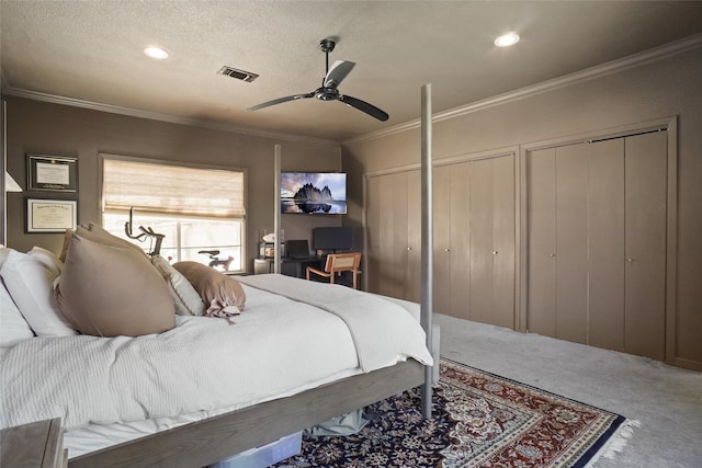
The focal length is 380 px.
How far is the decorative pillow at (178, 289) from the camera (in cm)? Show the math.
Edges: (160, 255), (189, 315)
Real span ≈ 33.5 cm
Span in pixels = √((189 − 160)² + (315 − 255)²) = 67 px
Depth = focal length × real span ÷ span in pixels = 380 × 33.5 ÷ 67 = 190.0 cm
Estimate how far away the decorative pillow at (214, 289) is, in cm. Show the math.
Edges: (173, 266), (245, 301)
Real span ≈ 40.0 cm
Span in pixels = √((245 − 173)² + (301 − 266)²) = 80 px
Depth = focal length × real span ÷ span in pixels = 380 × 40.0 ÷ 80 = 190.0 cm
